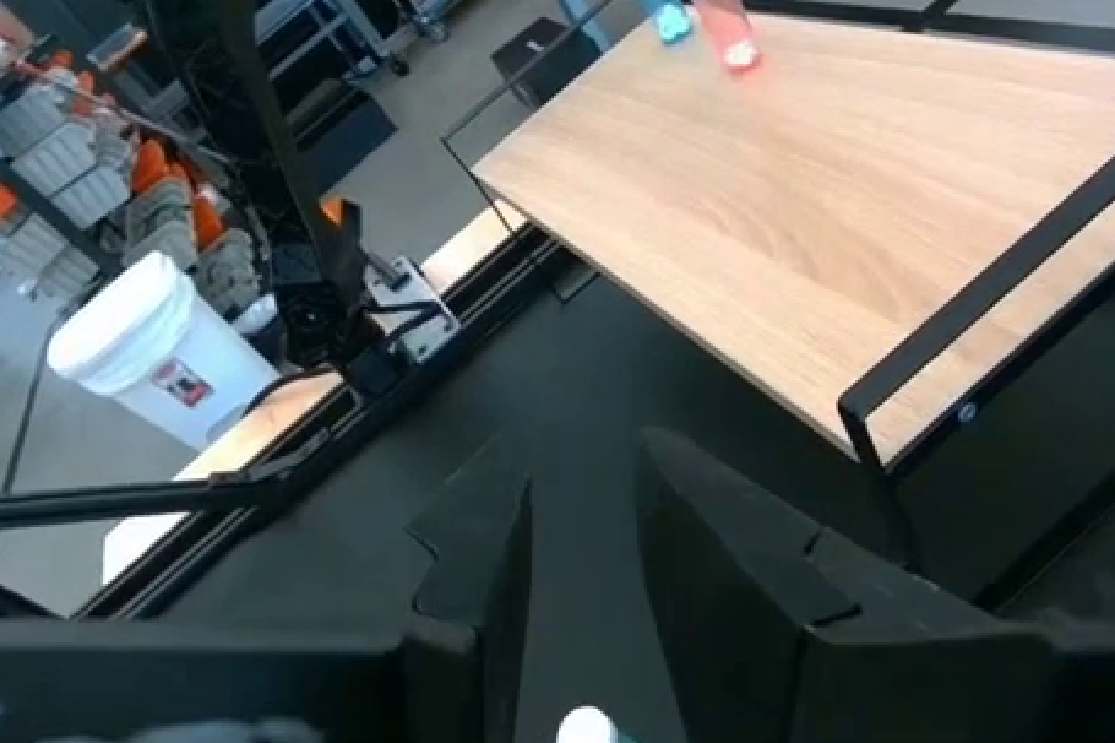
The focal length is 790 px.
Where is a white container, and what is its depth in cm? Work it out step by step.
Position in the image: (148, 346)
Edges: (118, 401), (211, 311)
Size in pixels = sqrt((211 - 118)^2 + (401 - 311)^2) = 129 px
Physical size: about 38.5 cm
Distance from the camera = focal length * physical size / size in pixels = 790 * 38.5 / 129 = 235.8 cm
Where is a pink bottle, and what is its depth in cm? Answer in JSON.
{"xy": [721, 8], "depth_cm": 45.0}
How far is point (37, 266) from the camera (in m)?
2.457
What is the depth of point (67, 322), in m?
2.560
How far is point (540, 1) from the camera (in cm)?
388.7
